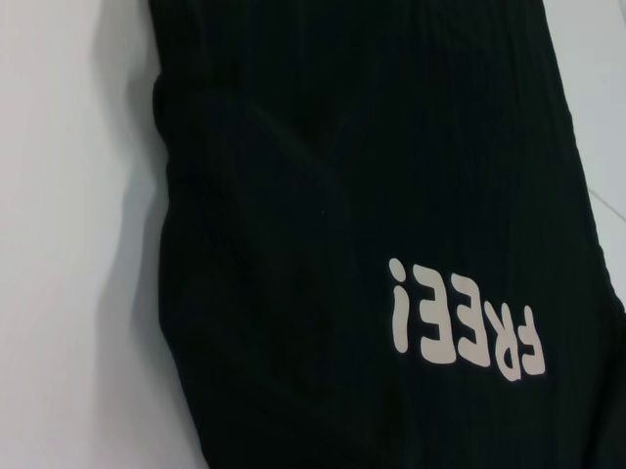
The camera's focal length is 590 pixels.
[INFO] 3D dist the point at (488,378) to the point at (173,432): 8.6 inches
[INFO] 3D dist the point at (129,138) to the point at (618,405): 17.2 inches
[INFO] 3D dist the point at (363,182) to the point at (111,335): 6.6 inches
